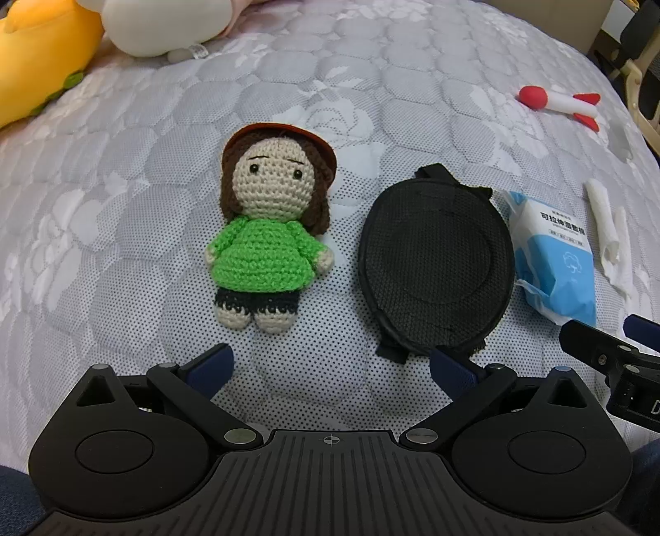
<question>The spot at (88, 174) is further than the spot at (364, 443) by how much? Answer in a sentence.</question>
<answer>The spot at (88, 174) is farther from the camera than the spot at (364, 443) by 16.6cm.</answer>
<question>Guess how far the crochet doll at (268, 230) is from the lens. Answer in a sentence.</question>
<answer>The camera is separated from the crochet doll at (268, 230) by 17.3cm.</answer>
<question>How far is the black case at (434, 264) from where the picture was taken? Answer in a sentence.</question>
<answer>The black case at (434, 264) lies at roughly 18.5cm from the camera.</answer>
